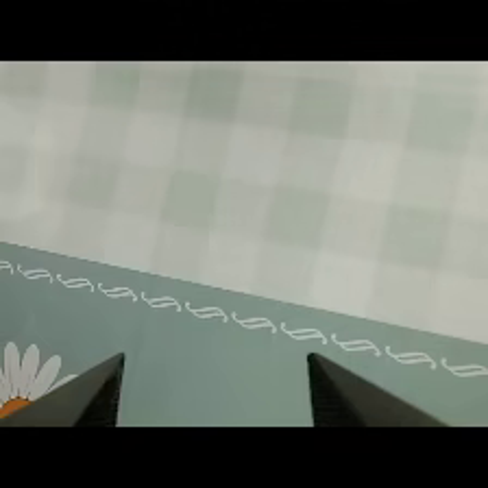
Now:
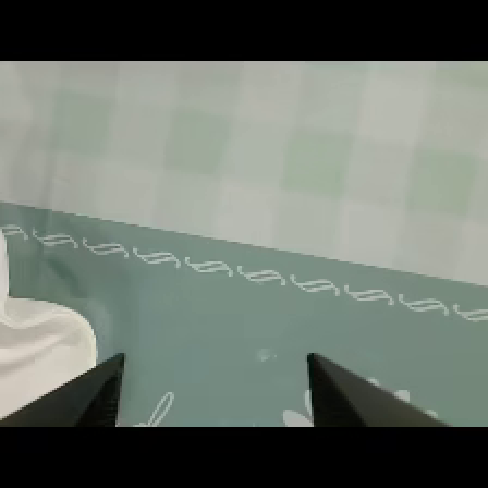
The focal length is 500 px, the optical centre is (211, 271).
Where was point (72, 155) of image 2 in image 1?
[179, 224]
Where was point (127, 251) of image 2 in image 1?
[224, 315]
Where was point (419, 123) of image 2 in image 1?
out of view
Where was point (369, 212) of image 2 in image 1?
[470, 287]
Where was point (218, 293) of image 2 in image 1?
hidden
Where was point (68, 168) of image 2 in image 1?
[175, 236]
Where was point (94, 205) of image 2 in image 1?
[196, 270]
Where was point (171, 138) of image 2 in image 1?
[270, 210]
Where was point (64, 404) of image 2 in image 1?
on the gripper
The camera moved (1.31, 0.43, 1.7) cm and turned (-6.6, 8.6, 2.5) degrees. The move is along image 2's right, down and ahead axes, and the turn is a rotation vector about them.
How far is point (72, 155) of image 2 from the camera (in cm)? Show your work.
Match in image 1: (179, 224)
Lens distortion: small
With the camera's turn undone = (179, 224) rotated by (6.6, -8.6, -2.5) degrees = (98, 166)
Disparity in x = 98 - 72 = 26 px
Pixels from centre = 98 - 211 = -113 px
Depth = (focal length × move right - pixels from centre × move ahead) / disparity = (500 × 1.31 - (-113) × 1.7) / 26 = (655 - (-192.1)) / 26 = 847.1 / 26 = 32.6 cm
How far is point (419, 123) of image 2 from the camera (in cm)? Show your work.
Match in image 1: out of view, so can't triangulate
Depth ≈ 31.6 cm
